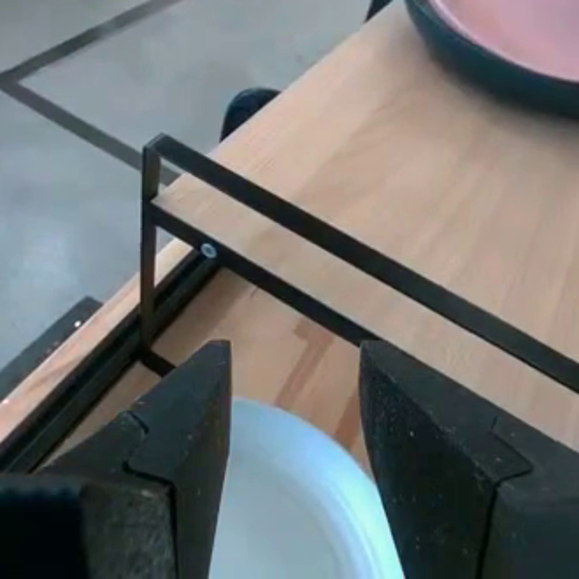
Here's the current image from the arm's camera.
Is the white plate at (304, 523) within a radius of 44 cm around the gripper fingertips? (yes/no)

yes

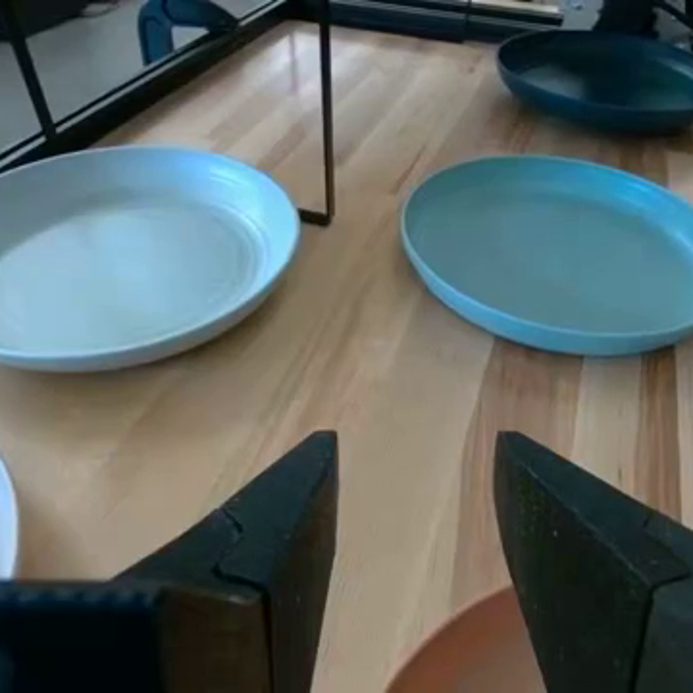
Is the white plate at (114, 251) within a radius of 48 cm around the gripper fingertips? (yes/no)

yes

